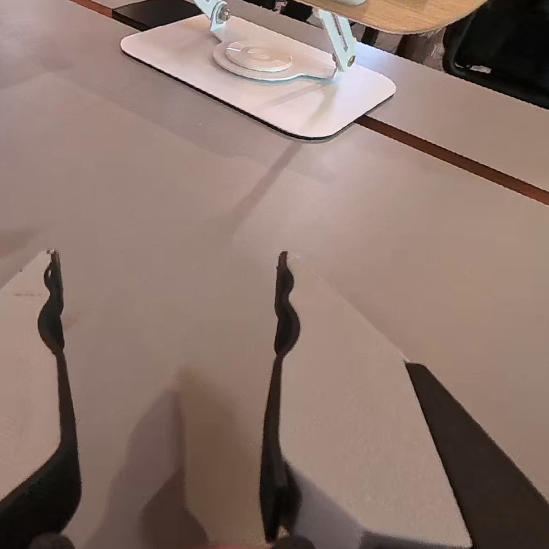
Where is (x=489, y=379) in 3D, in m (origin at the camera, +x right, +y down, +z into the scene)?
(0.096, 0.052, 0.250)

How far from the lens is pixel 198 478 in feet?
0.564

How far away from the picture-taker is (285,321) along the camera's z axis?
0.110m

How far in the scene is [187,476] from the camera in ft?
0.561

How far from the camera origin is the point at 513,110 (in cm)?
50.1

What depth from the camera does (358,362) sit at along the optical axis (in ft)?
0.314

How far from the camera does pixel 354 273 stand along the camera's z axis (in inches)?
11.06

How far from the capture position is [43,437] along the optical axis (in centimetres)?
6.6

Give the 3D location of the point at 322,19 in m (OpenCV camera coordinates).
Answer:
(0.026, -0.174, 0.350)

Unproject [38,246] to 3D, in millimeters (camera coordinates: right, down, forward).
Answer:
(-129, -14, 231)

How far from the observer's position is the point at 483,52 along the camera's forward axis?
1.596 meters

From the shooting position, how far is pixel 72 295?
8.47 inches
